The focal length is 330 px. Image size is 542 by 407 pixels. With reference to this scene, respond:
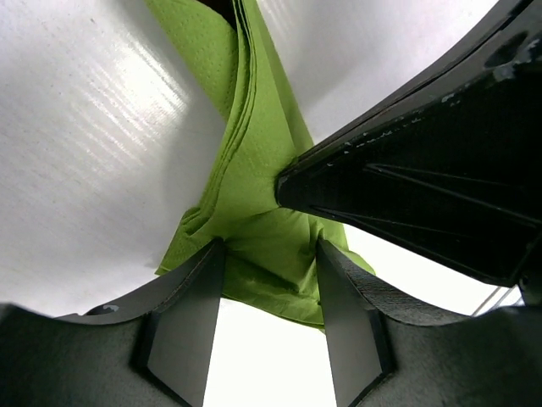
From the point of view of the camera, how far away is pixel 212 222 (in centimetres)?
13.6

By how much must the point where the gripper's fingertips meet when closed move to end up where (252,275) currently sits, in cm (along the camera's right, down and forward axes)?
(-0.7, 1.3, 0.3)

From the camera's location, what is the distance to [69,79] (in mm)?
112

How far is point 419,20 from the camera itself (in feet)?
0.544

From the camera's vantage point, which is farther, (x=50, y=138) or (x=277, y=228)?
(x=277, y=228)

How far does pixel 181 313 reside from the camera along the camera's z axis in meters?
0.085

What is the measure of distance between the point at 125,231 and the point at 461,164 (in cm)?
12.5

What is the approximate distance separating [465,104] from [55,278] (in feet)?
0.507

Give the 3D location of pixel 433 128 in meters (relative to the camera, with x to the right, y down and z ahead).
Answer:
(0.044, -0.022, 0.091)

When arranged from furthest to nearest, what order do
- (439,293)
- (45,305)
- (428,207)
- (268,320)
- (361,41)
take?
(439,293) > (268,320) > (361,41) > (45,305) > (428,207)

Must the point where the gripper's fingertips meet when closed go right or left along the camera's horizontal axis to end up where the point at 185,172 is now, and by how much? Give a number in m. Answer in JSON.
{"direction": "left", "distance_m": 0.035}

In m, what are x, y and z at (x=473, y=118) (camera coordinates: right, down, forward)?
(0.052, -0.023, 0.085)

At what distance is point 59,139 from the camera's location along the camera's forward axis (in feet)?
0.381

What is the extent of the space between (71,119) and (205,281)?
0.242 feet

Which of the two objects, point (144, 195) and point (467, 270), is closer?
point (467, 270)

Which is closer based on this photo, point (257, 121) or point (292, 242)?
point (257, 121)

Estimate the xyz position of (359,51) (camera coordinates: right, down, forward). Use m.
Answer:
(0.041, -0.075, 0.157)

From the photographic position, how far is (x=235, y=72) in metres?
0.113

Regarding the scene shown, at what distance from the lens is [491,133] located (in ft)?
0.280

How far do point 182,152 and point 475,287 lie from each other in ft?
0.904

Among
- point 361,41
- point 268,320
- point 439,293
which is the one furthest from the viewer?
point 439,293

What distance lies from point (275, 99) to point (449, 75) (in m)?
0.054

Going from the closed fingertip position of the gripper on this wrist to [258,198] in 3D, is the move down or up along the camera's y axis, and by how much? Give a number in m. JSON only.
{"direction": "up", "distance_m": 0.021}

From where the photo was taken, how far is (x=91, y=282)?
5.47 inches

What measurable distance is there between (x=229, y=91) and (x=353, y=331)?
0.087 metres

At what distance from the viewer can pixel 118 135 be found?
12.4 centimetres

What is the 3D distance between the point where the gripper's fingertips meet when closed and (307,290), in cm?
3.1
